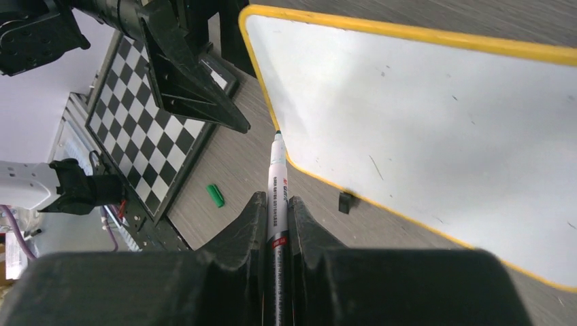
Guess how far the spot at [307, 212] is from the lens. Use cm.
11.9

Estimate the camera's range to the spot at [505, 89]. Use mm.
148

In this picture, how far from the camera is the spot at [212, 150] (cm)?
48.3

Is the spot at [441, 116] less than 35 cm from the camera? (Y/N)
Y.

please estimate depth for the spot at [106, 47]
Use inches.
27.5

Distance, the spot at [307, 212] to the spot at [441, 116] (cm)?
12.1

